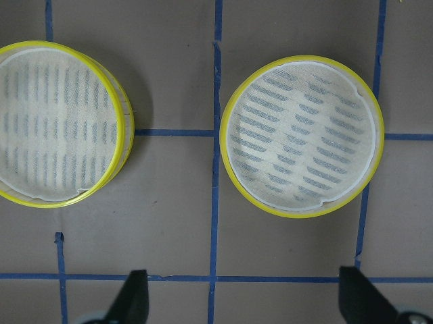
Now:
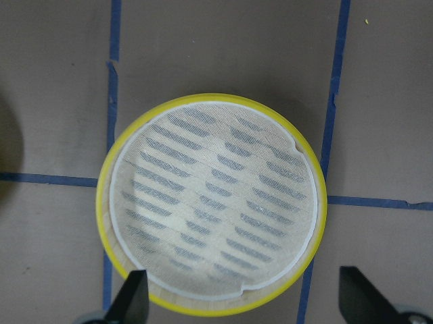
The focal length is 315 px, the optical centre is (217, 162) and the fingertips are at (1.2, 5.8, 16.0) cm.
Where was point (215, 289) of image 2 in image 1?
[301, 204]
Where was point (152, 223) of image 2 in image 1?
[253, 158]
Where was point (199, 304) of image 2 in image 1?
[292, 212]
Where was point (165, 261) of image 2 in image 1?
[262, 186]
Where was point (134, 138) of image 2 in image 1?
[241, 95]
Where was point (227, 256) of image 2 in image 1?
[308, 180]
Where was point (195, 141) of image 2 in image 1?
[282, 94]
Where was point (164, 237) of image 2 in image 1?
[262, 168]
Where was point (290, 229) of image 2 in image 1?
[354, 156]
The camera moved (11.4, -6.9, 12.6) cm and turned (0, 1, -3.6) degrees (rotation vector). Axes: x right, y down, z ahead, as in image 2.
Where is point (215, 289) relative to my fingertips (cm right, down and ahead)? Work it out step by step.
Match in image 1: (301, 204)
Lens distortion: small
With the camera's turn undone = (301, 204) rotated by (0, -1, 3.6) degrees = (292, 209)
Shift in y = 209 − 289 = -80 px
Pixels from centre = 209 − 162 = 47 px
Depth = (focal length × move down − pixels from centre × move ahead) / shift = (315 × (-6.9) − 47 × 12.6) / (-80) = (-2173.5 − 592.2) / (-80) = -2765.7 / (-80) = 34.6 cm
Right of the camera ≈ -0.3 cm
Down from the camera ≈ 14.1 cm
Offset = (right, down, depth) − fingertips = (-0.3, 14.1, 34.6) − (1.2, 5.8, 16.0) = (-1.5, 8.3, 18.6) cm
Between the fingers? no
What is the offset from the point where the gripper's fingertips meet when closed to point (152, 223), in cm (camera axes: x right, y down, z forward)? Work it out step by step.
Match in image 1: (253, 158)
Lens distortion: small
With the camera's turn undone = (253, 158) rotated by (0, -1, 3.6) degrees = (248, 160)
Shift in x = 248 − 152 = 96 px
Pixels from centre = 248 − 217 = 31 px
Depth = (focal length × move right − pixels from centre × move ahead) / shift = (315 × 11.4 − 31 × 12.6) / 96 = (3591 − 390.6) / 96 = 3200.4 / 96 = 33.3 cm
Right of the camera = (x − centre x) × depth / focal length = (152 − 217) × 33.3 / 315 = -6.9 cm
Down from the camera = (y − centre y) × depth / focal length = (223 − 162) × 33.3 / 315 = 6.4 cm
Offset = (right, down, depth) − fingertips = (-6.9, 6.4, 33.3) − (1.2, 5.8, 16.0) = (-8.1, 0.6, 17.3) cm
Between the fingers? no
